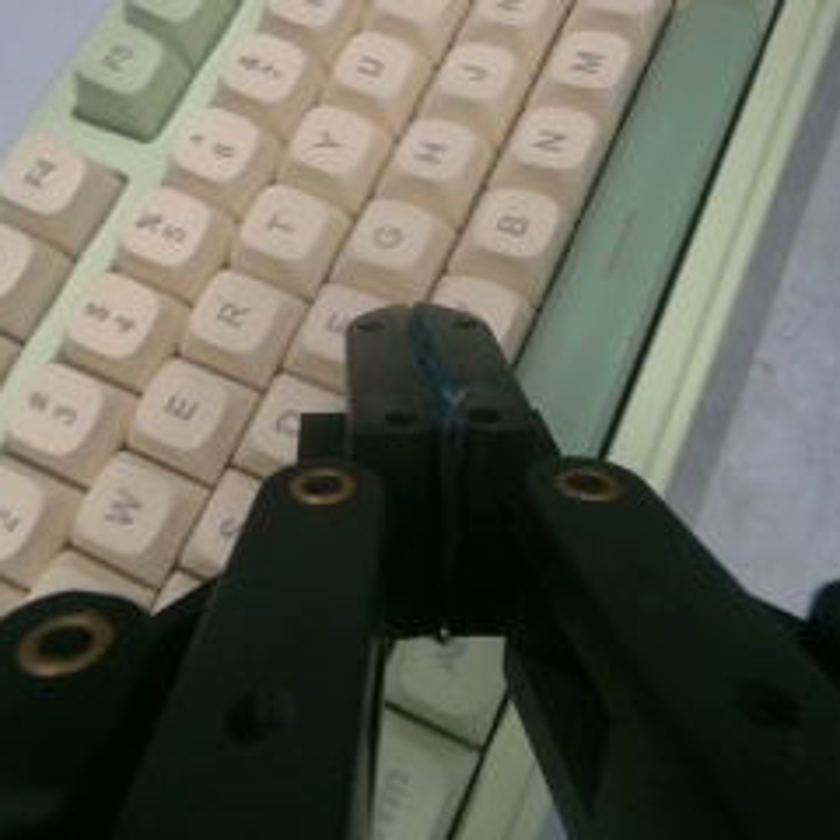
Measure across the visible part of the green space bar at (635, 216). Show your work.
True span ≈ 1.7 cm
Endpoints: (591, 198), (685, 237)
Span in pixels = √((685 − 591)² + (237 − 198)²) = 102 px
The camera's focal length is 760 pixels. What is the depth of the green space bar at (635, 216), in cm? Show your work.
Depth = focal length × true span ÷ span in pixels = 760 × 1.7 ÷ 102 = 12.7 cm
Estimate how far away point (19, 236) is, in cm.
13.5
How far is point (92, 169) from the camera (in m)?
0.141
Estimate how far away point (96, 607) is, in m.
0.065
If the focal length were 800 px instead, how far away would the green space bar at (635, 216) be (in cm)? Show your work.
Depth = focal length × true span ÷ span in pixels = 800 × 1.7 ÷ 102 = 13.3 cm
